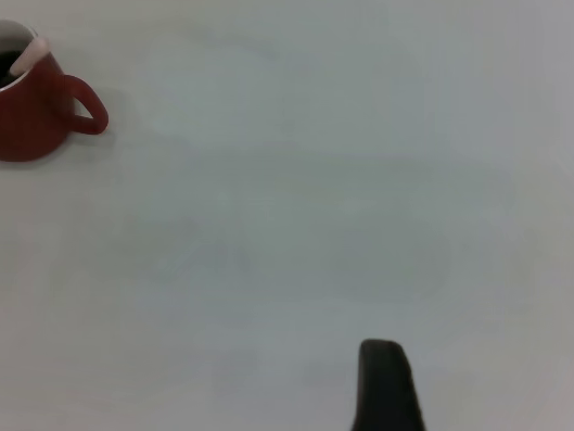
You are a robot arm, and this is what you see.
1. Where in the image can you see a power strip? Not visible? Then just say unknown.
unknown
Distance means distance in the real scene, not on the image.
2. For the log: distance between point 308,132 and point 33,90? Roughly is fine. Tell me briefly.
About 23 cm apart.
